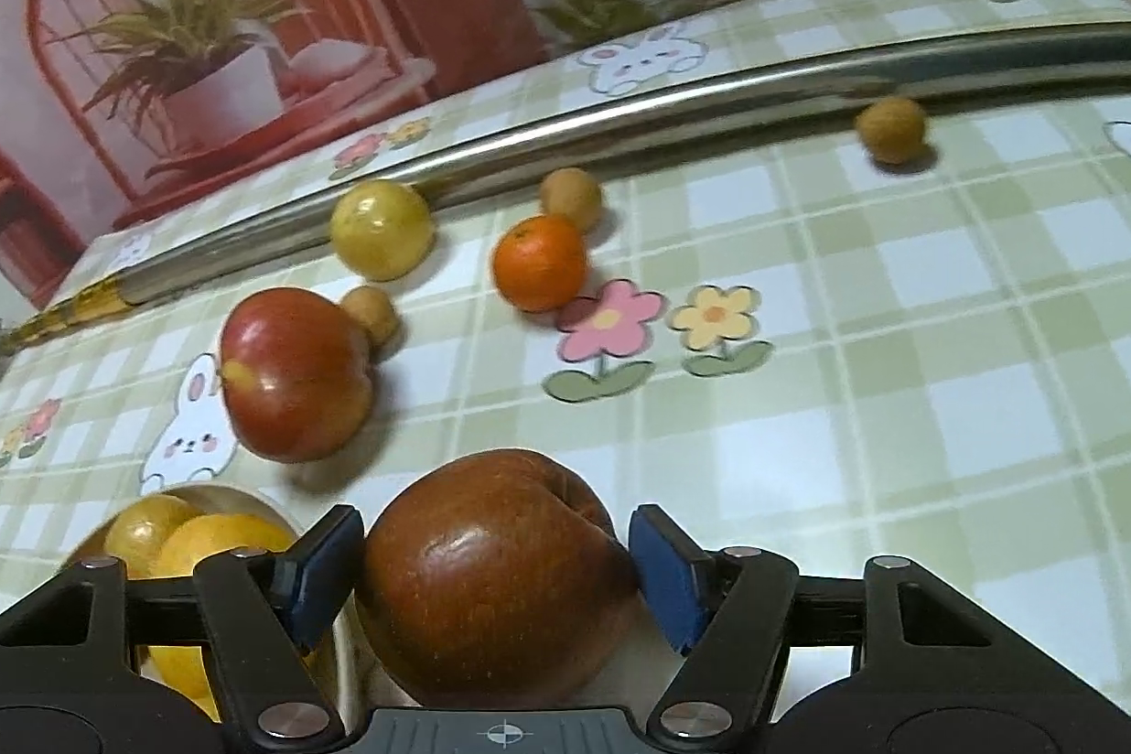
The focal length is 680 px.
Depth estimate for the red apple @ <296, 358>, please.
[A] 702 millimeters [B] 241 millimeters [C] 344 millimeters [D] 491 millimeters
B
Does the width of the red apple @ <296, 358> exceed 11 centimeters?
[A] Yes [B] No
B
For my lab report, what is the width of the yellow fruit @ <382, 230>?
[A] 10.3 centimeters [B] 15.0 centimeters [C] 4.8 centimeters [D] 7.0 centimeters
C
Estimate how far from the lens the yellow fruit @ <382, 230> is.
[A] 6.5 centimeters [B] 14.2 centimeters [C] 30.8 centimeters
C
